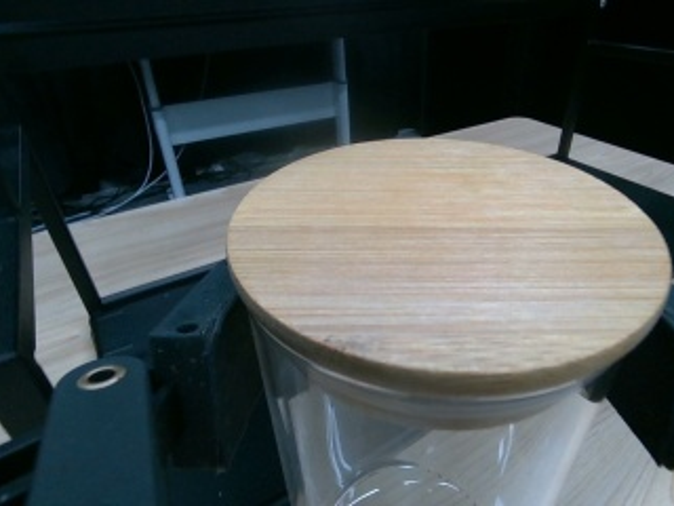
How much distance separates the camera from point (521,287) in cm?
Somewhere near 6.5 centimeters.
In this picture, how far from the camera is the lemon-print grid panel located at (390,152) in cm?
I can't see the lemon-print grid panel here.
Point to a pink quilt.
This image doesn't seem to have a pink quilt in it.
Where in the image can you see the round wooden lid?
(447,254)
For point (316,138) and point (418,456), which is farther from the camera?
That would be point (316,138).
